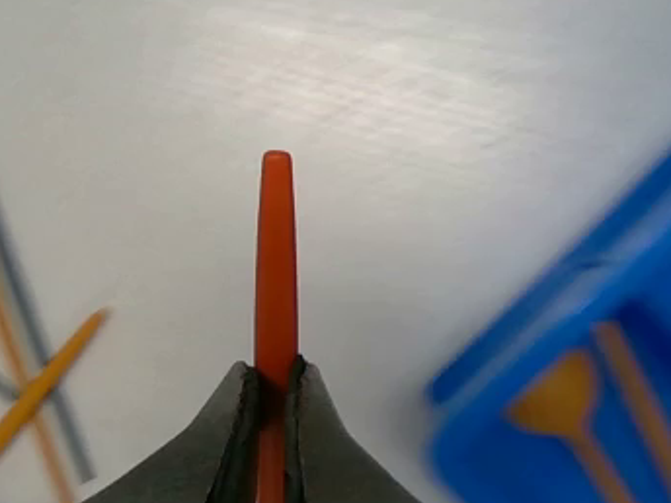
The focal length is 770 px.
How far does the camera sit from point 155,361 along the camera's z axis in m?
0.33

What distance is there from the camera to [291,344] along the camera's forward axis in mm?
141

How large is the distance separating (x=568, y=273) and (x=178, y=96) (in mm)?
176

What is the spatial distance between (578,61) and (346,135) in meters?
0.10

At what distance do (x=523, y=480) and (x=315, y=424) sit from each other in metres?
0.24

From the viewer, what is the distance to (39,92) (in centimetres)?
32.6

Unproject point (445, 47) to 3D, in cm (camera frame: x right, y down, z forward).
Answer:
(4.4, -8.2, 31.4)

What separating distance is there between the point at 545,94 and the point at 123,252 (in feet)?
0.61

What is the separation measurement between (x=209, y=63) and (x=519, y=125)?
130 millimetres

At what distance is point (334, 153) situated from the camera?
1.049 feet

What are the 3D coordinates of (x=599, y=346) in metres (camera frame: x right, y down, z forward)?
(0.109, 0.039, 0.316)

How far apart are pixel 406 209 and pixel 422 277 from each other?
2.9cm

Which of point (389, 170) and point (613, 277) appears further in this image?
point (389, 170)

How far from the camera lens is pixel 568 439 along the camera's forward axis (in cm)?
31.9

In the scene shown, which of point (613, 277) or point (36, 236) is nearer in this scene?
point (613, 277)

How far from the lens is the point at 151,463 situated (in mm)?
90

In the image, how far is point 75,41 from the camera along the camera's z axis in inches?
12.73

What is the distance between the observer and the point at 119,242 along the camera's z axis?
12.90 inches

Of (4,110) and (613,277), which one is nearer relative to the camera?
(613,277)

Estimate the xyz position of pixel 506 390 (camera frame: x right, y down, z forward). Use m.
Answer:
(0.056, 0.046, 0.250)

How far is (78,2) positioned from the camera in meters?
0.32
